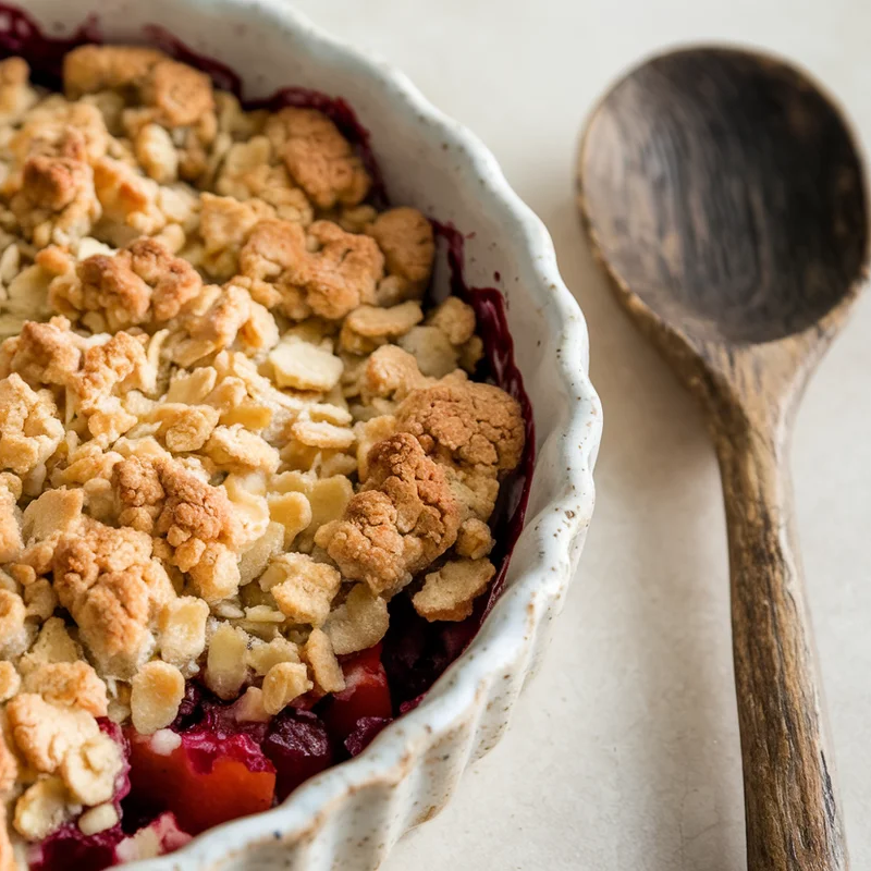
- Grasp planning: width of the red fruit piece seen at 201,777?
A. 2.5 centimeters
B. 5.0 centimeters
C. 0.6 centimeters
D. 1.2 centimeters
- A.
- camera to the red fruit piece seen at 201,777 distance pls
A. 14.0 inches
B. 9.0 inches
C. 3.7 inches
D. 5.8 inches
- A.
